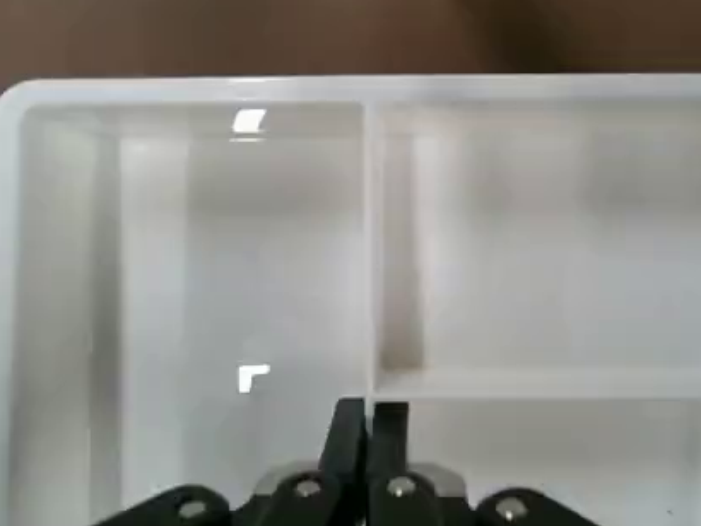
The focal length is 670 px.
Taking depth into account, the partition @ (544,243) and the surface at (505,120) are 0.039 meters apart.
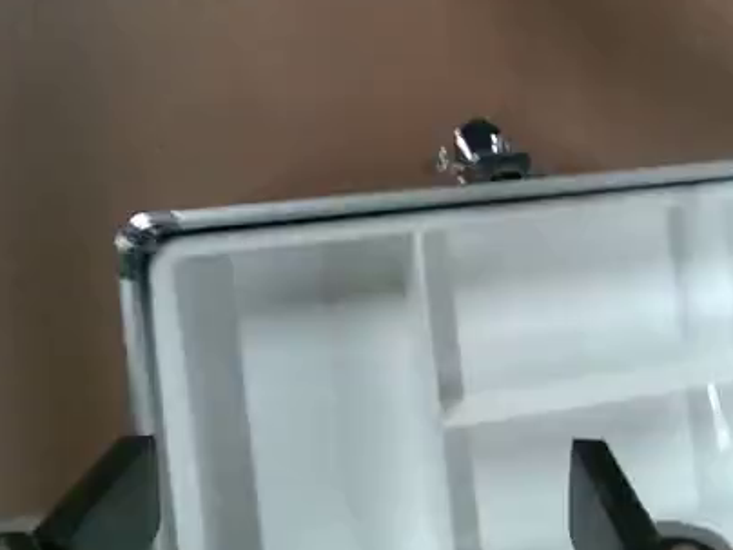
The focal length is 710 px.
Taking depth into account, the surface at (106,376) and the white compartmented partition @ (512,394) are 0.185 meters apart.
